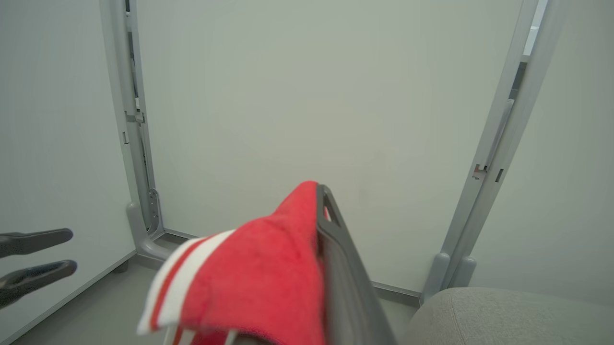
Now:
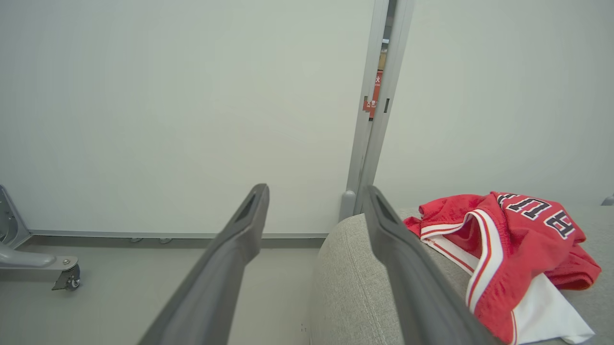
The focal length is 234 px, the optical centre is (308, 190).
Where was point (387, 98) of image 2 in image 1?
[501, 169]
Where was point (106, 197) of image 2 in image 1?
[227, 218]
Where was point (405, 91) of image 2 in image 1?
[522, 164]
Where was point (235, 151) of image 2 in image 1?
[339, 198]
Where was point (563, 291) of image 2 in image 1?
out of view
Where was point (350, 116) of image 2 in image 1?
[457, 181]
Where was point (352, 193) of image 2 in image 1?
[446, 256]
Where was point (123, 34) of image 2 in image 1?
[272, 99]
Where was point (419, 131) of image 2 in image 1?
[534, 205]
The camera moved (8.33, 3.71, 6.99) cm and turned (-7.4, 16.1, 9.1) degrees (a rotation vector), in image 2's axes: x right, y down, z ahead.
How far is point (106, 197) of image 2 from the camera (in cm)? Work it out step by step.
Same point in image 1: (227, 218)
Lens distortion: too large to triangulate
Depth by eye ≈ 63.3 cm
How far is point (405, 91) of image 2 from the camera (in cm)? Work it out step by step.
Same point in image 1: (522, 164)
Lens distortion: too large to triangulate
Depth by eye ≈ 56.4 cm
